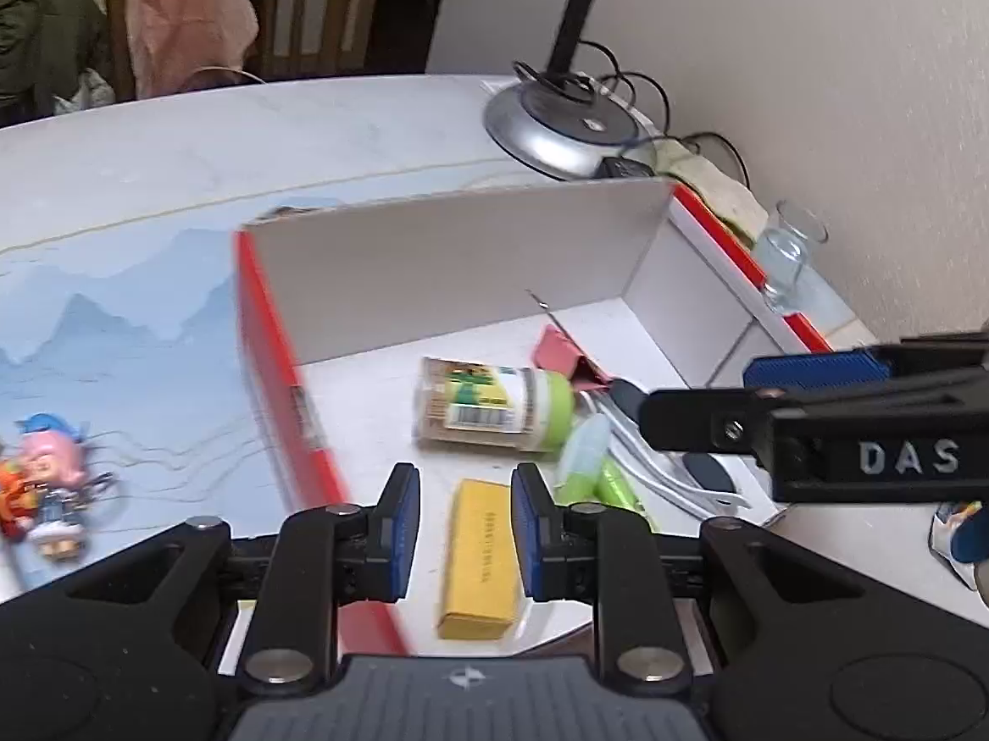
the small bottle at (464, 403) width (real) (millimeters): 41
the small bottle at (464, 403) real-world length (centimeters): 8.2
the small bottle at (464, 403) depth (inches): 12.5
